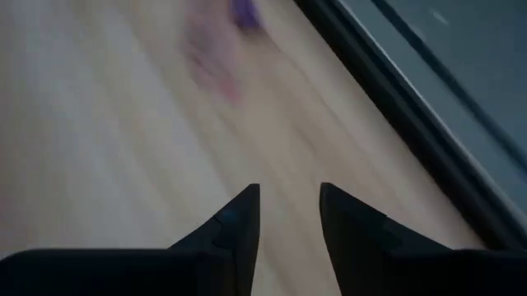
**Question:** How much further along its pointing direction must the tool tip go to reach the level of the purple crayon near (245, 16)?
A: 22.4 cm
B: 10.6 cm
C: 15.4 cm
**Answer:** C

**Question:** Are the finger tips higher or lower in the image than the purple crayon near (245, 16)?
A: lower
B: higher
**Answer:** A

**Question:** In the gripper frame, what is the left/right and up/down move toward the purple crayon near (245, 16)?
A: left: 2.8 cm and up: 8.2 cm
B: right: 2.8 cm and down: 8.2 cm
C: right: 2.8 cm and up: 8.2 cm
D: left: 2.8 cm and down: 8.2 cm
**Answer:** A

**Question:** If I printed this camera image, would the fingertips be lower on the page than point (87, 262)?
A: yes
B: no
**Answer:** B

